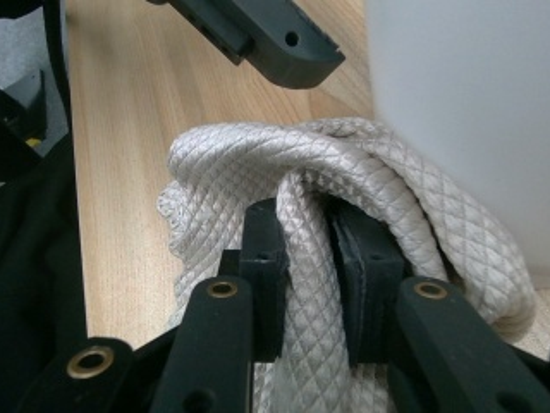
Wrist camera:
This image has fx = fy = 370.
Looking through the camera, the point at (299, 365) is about 72 millimeters away.
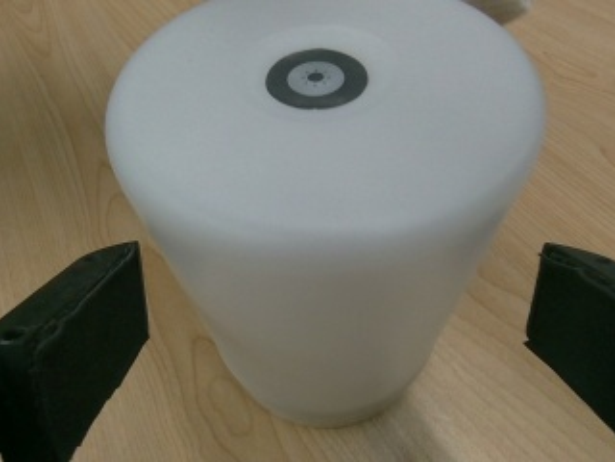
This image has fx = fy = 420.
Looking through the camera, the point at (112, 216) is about 218 millimeters away.
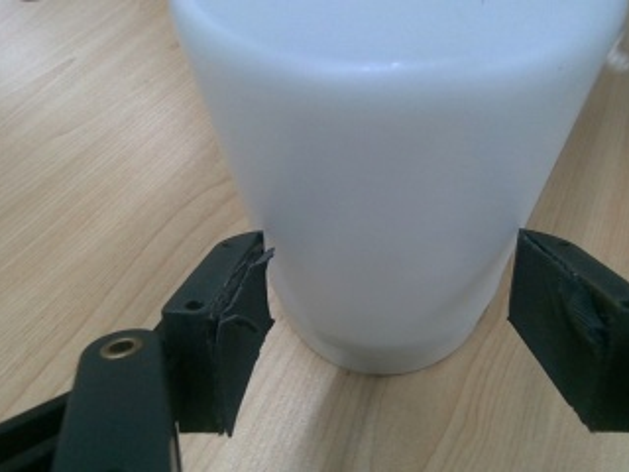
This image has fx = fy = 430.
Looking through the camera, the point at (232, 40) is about 59 millimeters away.
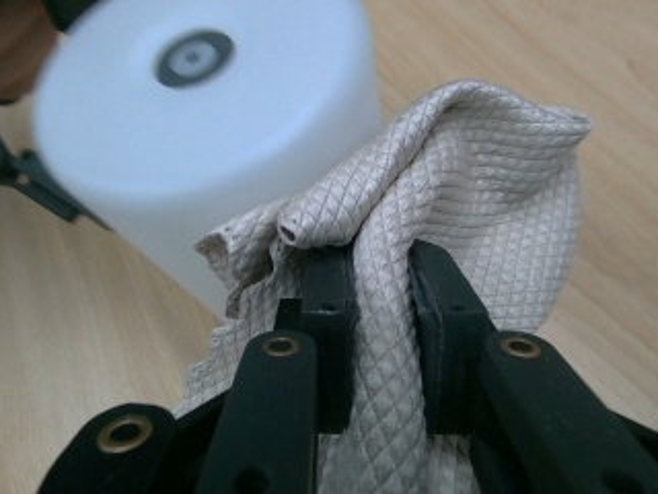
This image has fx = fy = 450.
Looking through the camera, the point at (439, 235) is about 117 millimeters away.
